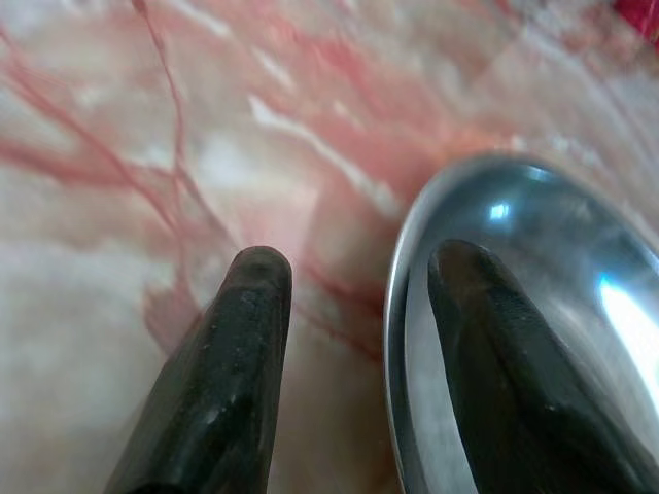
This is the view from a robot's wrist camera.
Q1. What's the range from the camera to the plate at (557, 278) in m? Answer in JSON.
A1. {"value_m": 0.195}

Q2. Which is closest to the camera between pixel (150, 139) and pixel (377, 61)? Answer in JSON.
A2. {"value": "pixel (150, 139)"}

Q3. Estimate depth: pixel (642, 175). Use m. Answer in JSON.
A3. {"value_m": 0.332}

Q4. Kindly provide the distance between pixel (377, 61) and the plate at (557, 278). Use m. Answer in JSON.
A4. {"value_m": 0.139}

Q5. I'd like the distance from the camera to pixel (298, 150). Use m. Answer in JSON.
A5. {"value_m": 0.158}

